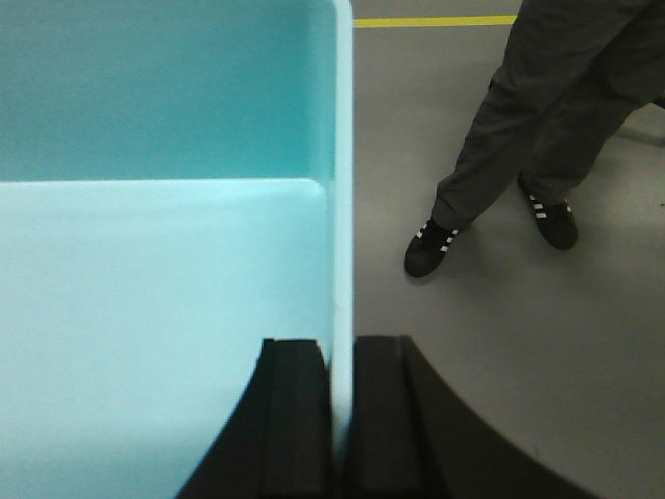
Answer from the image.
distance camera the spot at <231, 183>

roughly 26.0 centimetres

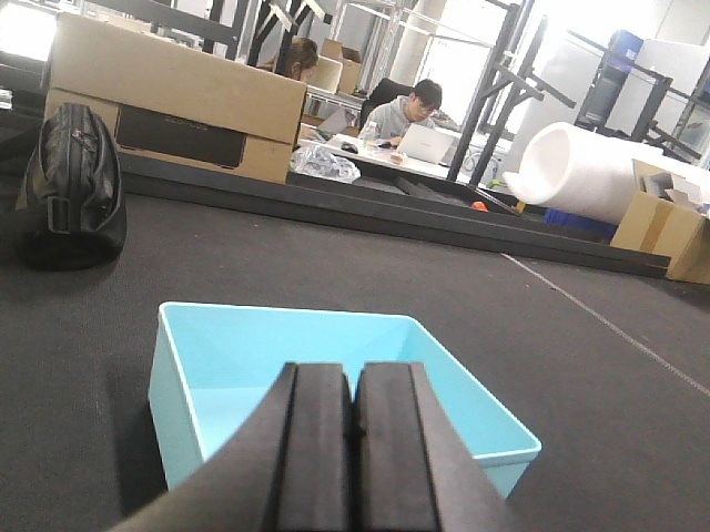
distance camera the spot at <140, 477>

roughly 43.3 centimetres

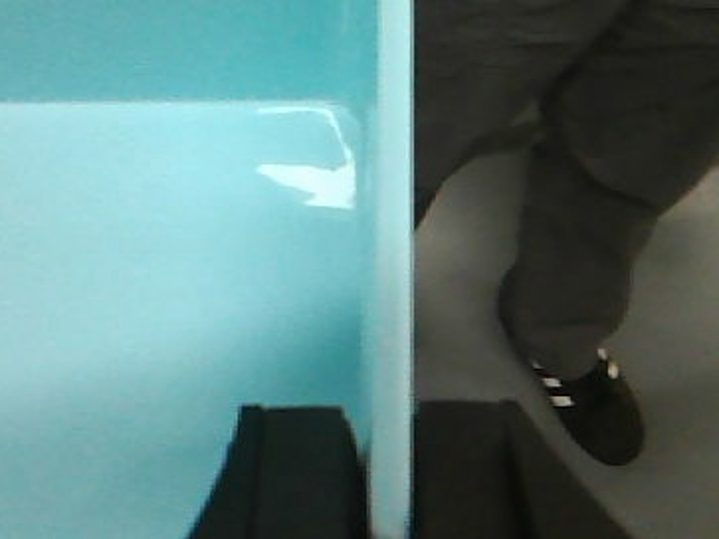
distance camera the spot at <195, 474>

roughly 21.7 centimetres

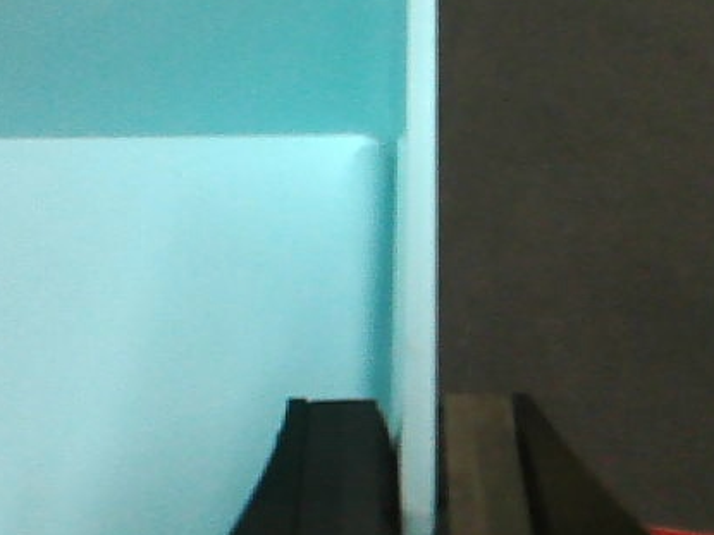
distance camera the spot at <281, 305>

roughly 21.6 centimetres

